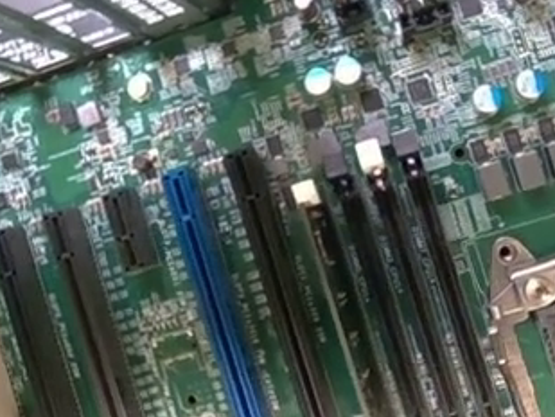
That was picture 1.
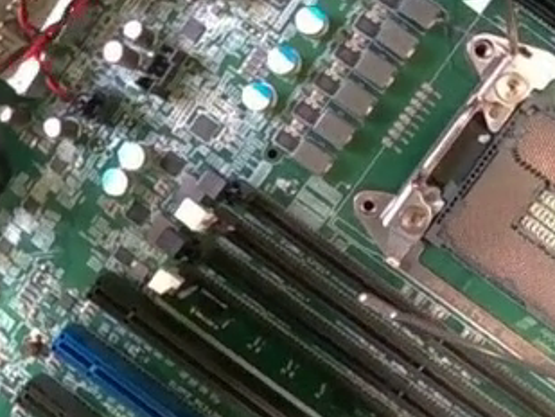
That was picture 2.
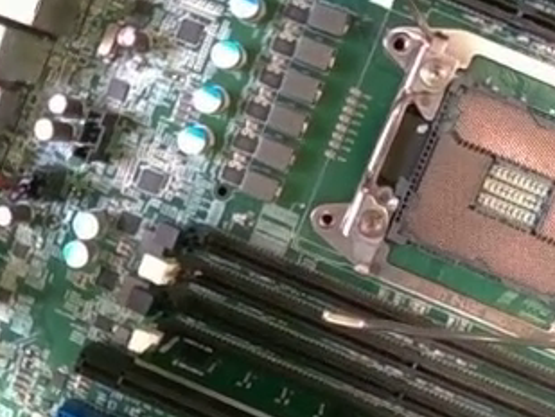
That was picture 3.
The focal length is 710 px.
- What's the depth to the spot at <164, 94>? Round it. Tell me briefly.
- Somewhere near 21 cm.
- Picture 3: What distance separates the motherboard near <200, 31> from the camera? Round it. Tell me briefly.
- I'd estimate 21 cm.
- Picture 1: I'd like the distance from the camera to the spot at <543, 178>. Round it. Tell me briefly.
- Approximately 20 cm.
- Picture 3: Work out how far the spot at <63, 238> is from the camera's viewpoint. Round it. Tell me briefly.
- Roughly 22 cm from the viewpoint.
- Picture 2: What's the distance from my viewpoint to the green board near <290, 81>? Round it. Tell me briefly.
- Roughly 21 cm from the viewpoint.
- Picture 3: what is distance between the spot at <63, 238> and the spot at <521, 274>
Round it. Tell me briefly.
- Approximately 14 cm.
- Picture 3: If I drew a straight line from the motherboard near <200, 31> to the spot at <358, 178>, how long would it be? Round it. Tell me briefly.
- Looks like 6 cm.
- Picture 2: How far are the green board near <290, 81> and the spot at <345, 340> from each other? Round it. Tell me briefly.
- Best guess: 8 cm.
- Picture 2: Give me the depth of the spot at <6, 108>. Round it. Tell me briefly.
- It's about 21 cm away.
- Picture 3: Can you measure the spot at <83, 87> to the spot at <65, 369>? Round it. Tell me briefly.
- About 9 cm.
